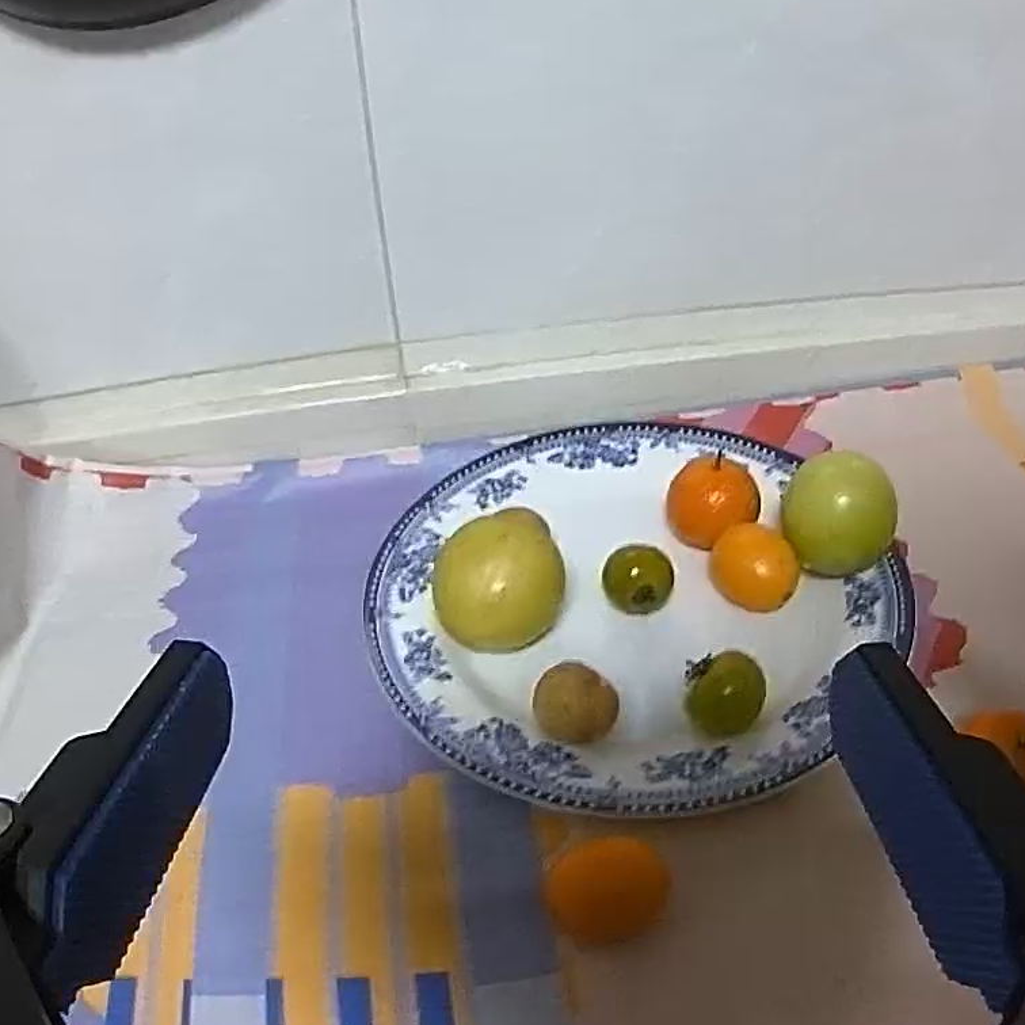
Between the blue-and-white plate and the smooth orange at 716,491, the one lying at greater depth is the blue-and-white plate.
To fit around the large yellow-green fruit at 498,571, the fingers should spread 4.9 centimeters.
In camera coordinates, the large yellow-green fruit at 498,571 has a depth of 29.1 centimeters.
